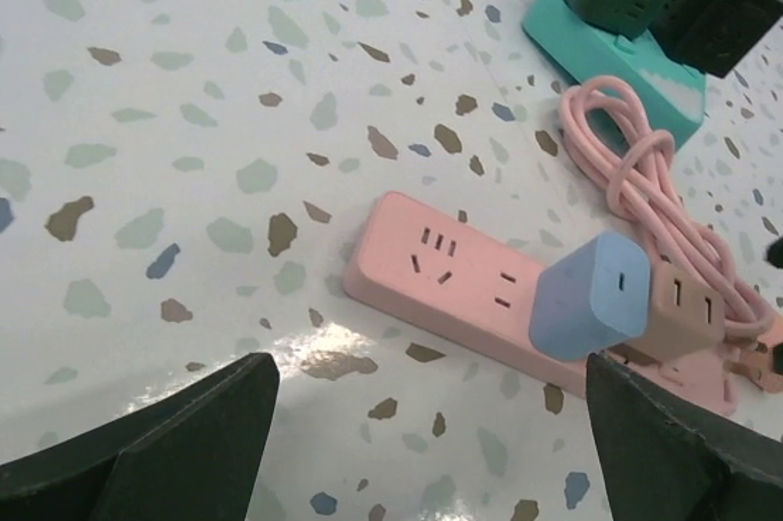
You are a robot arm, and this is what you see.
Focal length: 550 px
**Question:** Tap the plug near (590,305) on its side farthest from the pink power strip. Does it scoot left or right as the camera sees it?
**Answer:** Left

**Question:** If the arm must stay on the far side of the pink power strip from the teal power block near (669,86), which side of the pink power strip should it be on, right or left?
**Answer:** Left

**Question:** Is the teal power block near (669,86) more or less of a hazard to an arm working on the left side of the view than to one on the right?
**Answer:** Less

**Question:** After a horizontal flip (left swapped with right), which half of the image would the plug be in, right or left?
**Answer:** Left

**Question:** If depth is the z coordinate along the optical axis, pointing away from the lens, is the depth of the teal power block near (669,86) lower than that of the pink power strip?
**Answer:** No

